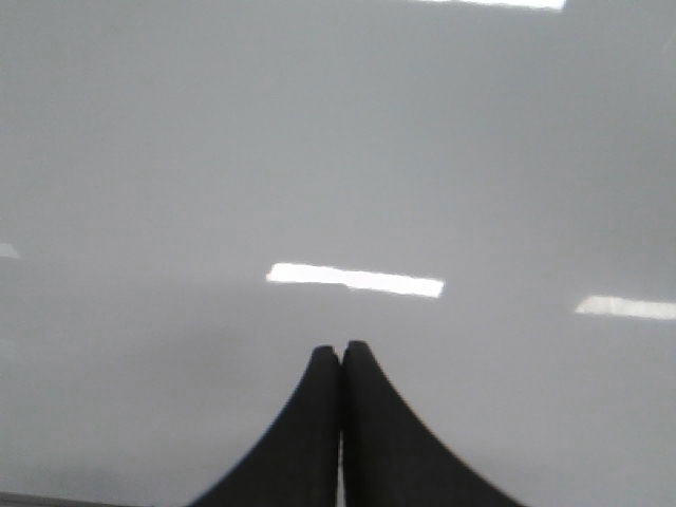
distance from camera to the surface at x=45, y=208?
19.8 centimeters
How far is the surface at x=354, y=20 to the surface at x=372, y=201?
7.2 centimeters
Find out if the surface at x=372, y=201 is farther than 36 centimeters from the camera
nope
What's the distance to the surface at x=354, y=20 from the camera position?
20.5 centimeters
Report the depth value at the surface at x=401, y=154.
20.1 centimeters
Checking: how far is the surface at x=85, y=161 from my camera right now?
20.1 centimeters
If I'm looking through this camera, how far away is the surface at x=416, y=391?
19.3 centimeters
